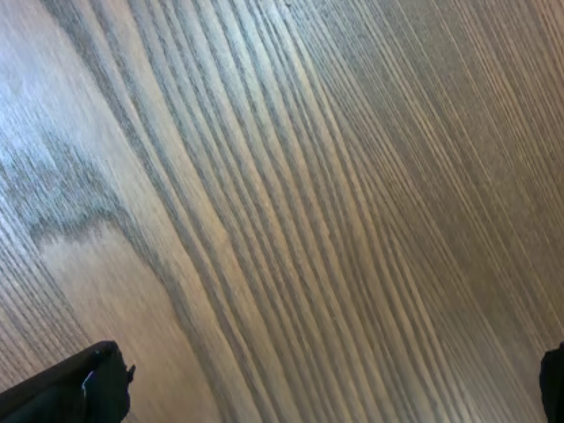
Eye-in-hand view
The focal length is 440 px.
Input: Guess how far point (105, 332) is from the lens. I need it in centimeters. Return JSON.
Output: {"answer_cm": 21.8}
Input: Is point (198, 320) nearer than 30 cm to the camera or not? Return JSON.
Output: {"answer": true}
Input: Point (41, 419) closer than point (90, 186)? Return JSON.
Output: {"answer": true}
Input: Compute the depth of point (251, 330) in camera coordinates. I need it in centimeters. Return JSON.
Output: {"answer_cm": 21.9}
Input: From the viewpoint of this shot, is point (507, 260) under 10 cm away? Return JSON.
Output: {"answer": false}
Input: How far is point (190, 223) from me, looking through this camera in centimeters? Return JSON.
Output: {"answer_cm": 21.5}
